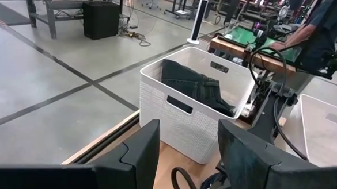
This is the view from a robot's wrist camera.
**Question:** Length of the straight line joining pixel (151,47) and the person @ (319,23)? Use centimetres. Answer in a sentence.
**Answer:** The actual distance between pixel (151,47) and the person @ (319,23) is close to 271 cm.

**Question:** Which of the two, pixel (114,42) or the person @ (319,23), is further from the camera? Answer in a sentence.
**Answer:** As for pixel (114,42) and the person @ (319,23), the farther away is pixel (114,42).

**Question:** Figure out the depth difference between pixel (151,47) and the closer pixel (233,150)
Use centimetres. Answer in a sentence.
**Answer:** The front-to-back separation from pixel (233,150) back to pixel (151,47) is 356 cm.

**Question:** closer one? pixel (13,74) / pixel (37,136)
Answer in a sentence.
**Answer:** Depth-wise, of pixel (13,74) and pixel (37,136), the nearer is pixel (37,136).

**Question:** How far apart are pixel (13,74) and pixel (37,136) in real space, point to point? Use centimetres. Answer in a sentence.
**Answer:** distance from pixel (13,74) to pixel (37,136) is roughly 108 cm

